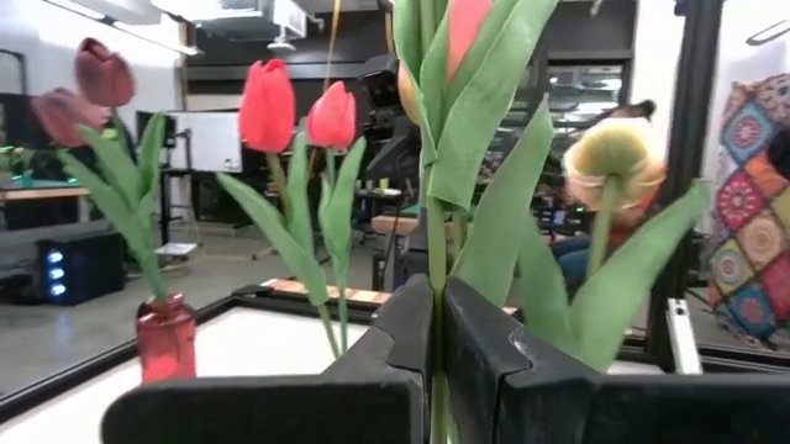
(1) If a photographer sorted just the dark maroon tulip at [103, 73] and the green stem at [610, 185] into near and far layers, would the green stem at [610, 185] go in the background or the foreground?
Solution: the foreground
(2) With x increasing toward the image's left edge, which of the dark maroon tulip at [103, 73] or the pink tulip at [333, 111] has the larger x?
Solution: the dark maroon tulip
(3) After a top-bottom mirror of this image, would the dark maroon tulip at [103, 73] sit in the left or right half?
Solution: left
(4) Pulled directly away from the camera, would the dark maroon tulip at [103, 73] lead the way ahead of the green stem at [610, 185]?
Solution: yes
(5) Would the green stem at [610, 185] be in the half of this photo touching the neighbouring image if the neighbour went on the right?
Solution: yes
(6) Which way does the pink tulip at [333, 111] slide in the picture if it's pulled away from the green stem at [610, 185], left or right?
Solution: left
